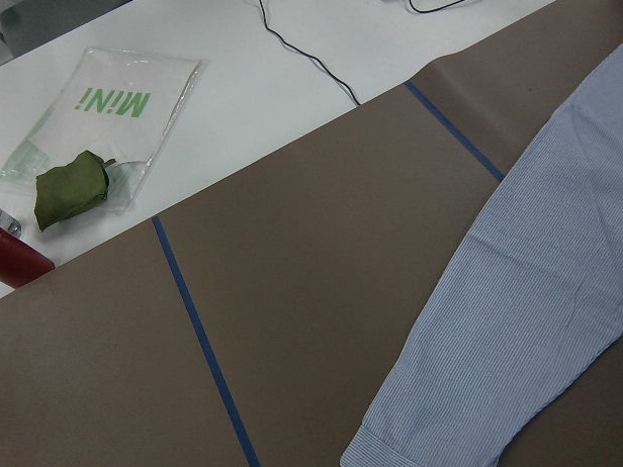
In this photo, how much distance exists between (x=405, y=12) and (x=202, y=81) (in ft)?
1.342

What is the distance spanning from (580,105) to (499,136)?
11.1cm

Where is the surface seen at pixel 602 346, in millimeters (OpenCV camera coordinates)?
(285, 111, 457)

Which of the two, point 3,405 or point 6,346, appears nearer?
point 3,405

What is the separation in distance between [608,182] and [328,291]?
1.138 ft

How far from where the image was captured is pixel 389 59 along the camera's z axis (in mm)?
848

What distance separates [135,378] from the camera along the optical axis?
0.529 meters

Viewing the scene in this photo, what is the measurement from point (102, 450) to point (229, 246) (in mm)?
261

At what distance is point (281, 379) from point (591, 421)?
298 millimetres

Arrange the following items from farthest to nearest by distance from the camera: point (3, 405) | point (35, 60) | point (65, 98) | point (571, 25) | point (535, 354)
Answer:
point (35, 60) → point (65, 98) → point (571, 25) → point (3, 405) → point (535, 354)

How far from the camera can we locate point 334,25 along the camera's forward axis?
91.7cm

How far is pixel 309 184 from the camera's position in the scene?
2.016 feet

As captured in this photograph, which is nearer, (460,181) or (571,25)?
(460,181)

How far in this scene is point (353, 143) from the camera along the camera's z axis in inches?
24.97

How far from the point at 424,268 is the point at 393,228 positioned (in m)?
0.062

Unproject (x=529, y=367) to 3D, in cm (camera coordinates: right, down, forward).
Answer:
(21.4, 13.2, 45.9)

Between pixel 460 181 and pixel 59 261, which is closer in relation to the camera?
pixel 460 181

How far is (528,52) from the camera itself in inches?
25.84

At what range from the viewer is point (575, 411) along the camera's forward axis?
43.5 cm

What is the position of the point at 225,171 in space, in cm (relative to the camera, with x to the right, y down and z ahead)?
(-14.5, -10.4, 78.9)

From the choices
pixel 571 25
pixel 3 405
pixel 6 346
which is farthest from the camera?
pixel 571 25

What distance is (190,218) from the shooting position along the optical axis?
0.622 m

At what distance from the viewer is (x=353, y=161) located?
2.033 ft
